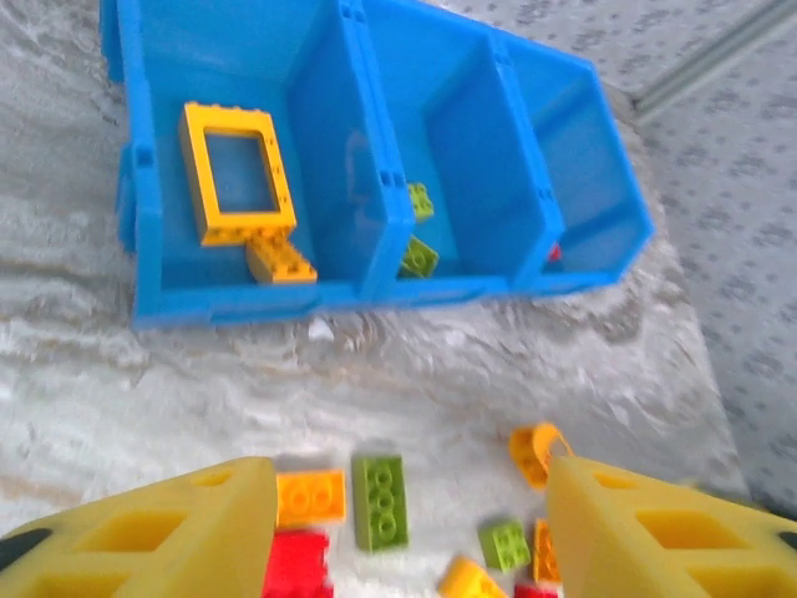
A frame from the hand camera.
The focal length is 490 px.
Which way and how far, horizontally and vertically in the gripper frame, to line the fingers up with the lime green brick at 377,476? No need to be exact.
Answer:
23 millimeters left; 194 millimeters down
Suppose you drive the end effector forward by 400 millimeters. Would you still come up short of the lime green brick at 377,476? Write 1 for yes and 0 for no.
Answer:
0
